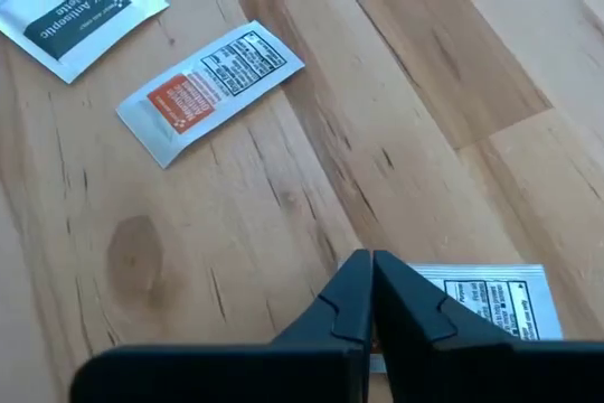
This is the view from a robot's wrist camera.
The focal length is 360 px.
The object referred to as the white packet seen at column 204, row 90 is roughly 4.9 cm long.
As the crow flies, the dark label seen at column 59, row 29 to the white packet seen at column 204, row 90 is 4.6 cm.
